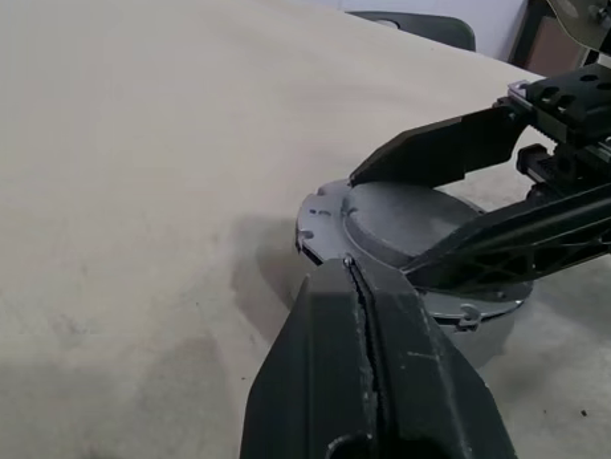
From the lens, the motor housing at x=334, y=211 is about 19 cm away.
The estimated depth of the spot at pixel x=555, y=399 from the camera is 18 cm.
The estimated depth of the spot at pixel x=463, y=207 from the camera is 20 cm.
